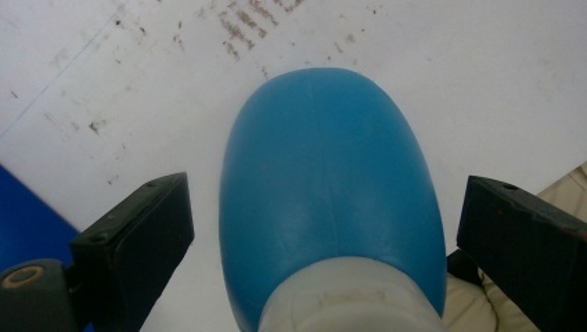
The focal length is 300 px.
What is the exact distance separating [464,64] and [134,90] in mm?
247

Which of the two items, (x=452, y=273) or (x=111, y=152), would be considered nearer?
(x=111, y=152)

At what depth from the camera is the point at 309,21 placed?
214 mm

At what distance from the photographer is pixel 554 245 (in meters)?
0.07

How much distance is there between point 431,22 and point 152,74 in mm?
206

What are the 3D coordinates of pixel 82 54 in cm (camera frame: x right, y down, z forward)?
(-15.1, -8.0, 21.2)

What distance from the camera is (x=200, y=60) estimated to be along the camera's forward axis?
0.713ft

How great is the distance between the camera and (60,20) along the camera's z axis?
207 mm

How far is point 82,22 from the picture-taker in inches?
8.20

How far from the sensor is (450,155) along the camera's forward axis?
241mm

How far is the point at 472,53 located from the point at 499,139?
0.07 metres

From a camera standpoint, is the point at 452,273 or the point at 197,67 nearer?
the point at 197,67

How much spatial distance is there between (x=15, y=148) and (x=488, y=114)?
1.190 feet

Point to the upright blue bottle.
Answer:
(332, 187)

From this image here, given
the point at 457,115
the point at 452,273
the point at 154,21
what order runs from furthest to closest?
the point at 452,273, the point at 457,115, the point at 154,21

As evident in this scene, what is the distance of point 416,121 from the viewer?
232 millimetres

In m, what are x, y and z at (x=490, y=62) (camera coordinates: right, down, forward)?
(0.150, -0.079, 0.227)

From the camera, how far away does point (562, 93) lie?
233 millimetres
